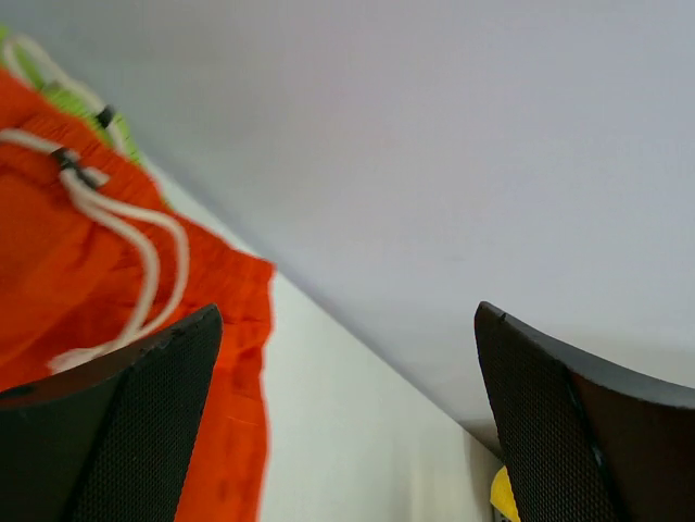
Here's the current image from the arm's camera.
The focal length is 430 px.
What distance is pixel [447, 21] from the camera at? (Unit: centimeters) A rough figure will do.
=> 26 cm.
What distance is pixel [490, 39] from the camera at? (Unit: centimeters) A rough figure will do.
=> 27 cm.
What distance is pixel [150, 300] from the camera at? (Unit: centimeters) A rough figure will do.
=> 23 cm.
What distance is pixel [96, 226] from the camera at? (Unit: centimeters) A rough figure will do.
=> 22 cm.
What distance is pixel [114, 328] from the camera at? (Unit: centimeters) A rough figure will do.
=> 22 cm.
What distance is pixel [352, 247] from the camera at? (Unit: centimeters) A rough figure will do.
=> 44 cm.
